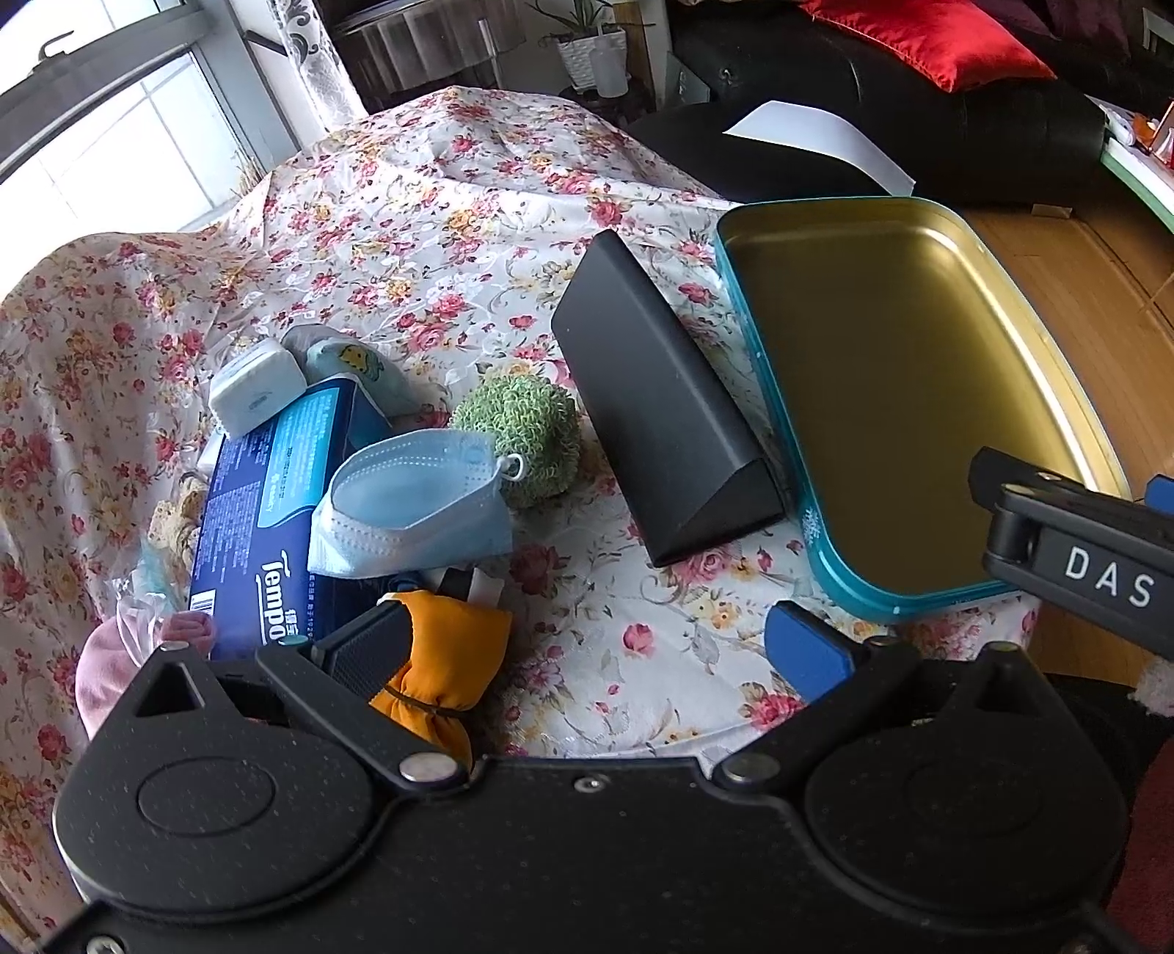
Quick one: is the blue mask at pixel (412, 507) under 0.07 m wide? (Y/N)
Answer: Y
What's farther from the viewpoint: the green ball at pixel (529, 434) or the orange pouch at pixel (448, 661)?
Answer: green ball
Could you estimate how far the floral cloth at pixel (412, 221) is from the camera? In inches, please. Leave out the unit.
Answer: 16.9
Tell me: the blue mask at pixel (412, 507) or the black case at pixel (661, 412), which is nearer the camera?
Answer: blue mask
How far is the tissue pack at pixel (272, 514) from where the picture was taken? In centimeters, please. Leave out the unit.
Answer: 21.2
